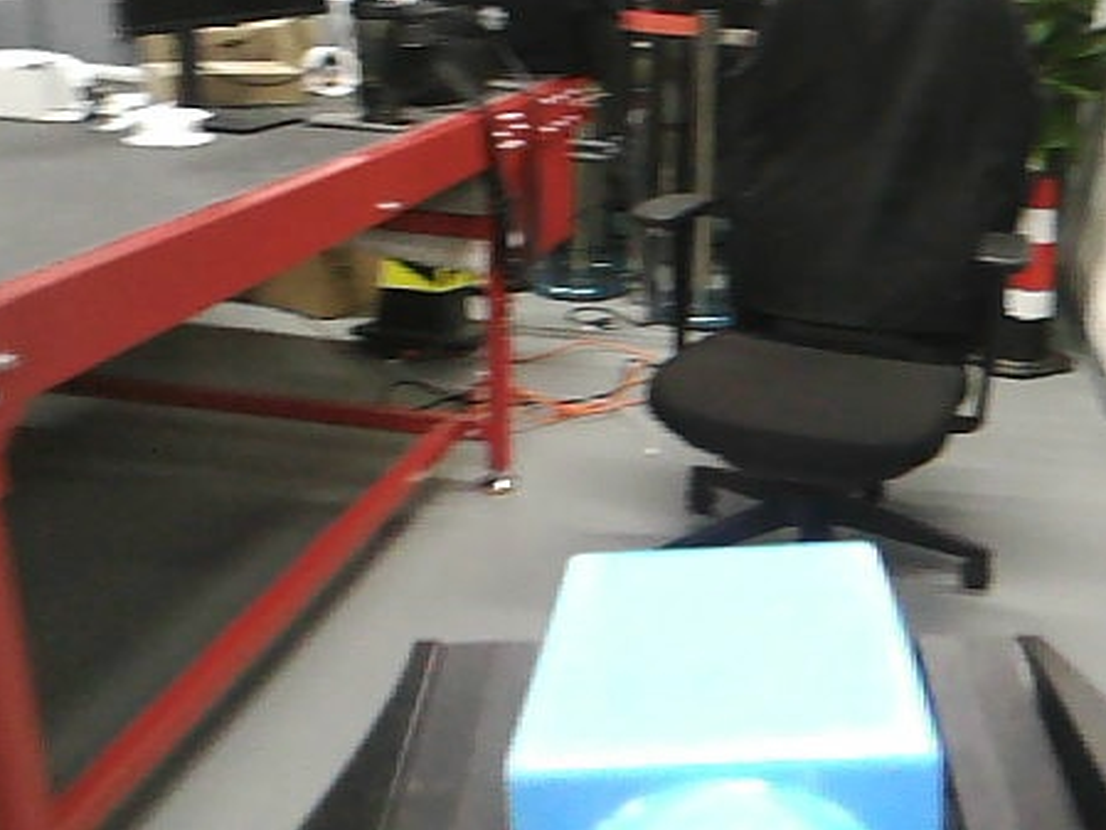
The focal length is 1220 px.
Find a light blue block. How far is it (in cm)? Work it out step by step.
Location: (727, 759)
Endpoints: (508, 785), (942, 785)
Span in the image = 942 - 508 = 434 px
Actual span ≈ 3.0 cm
Depth = focal length · actual span / span in the image = 1220 · 3.0 / 434 = 8.4 cm
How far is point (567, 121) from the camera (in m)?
2.470
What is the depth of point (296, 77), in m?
2.043
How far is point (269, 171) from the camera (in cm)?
157.8
